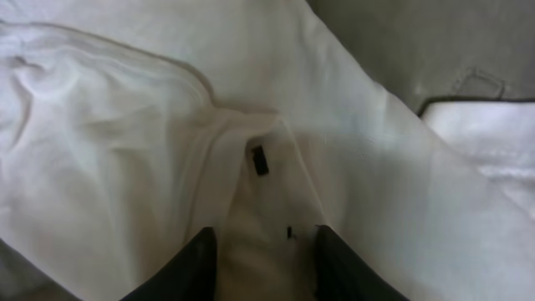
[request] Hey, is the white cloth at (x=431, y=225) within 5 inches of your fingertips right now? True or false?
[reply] True.
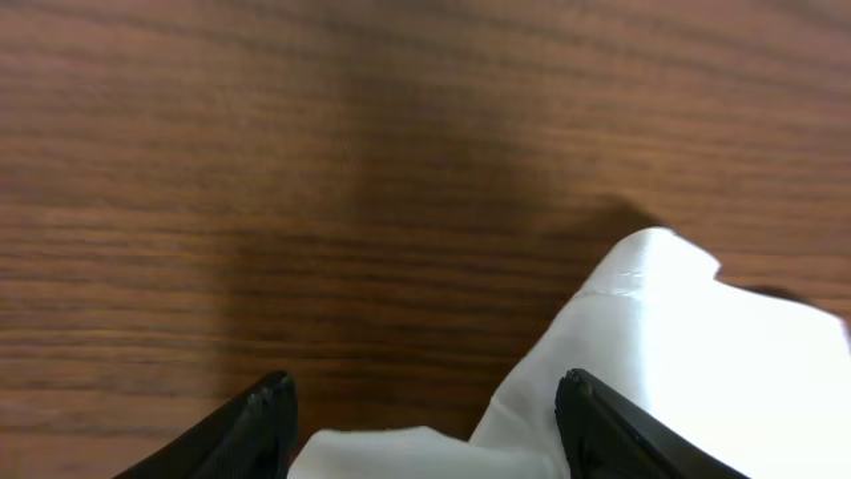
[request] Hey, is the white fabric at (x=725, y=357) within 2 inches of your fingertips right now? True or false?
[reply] False.
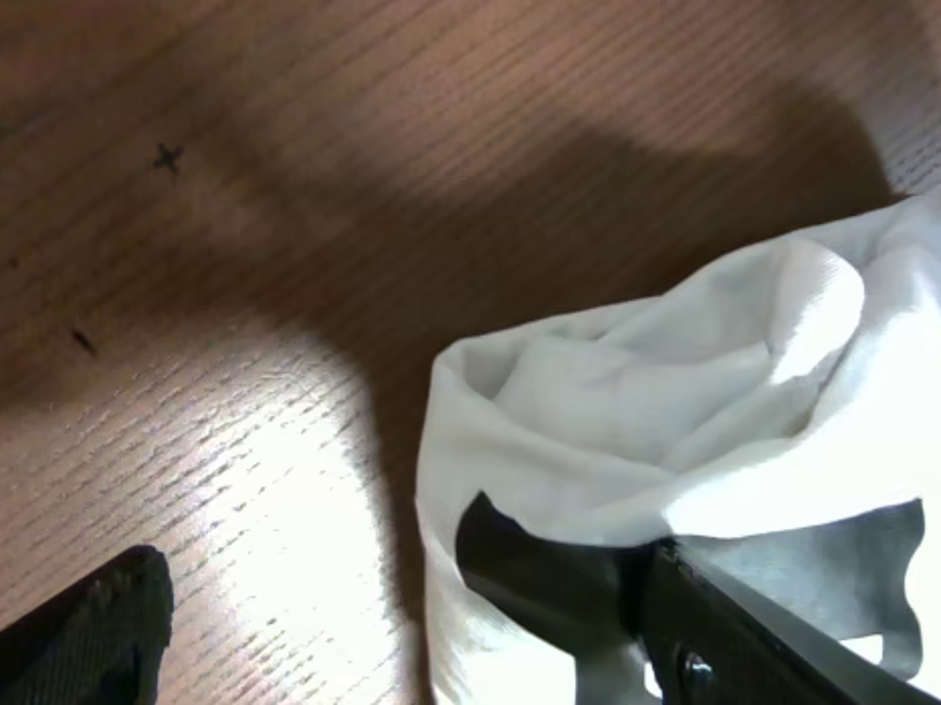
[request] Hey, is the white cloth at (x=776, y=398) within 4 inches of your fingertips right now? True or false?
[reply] True.
